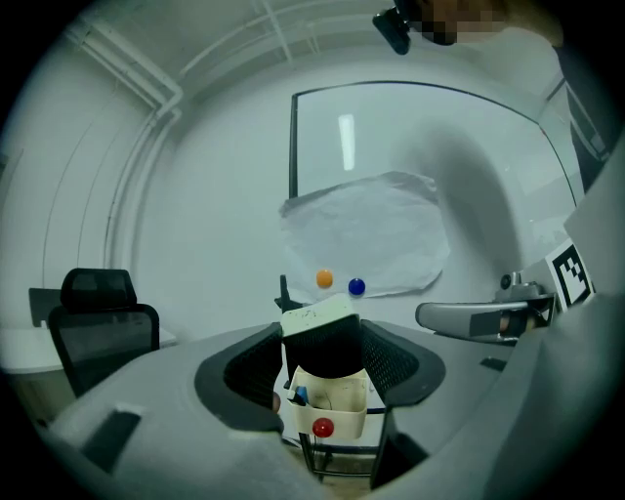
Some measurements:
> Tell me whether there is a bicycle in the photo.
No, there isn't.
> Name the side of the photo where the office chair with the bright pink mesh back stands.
The left, but its back is black.
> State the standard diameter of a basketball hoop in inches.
18 inches.
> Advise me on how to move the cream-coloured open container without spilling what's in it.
Keep it upright and level, gripping it firmly by its sides.
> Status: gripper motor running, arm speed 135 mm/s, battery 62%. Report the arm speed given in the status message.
The arm speed is 135 mm/s.
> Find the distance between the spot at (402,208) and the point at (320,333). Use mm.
237 mm
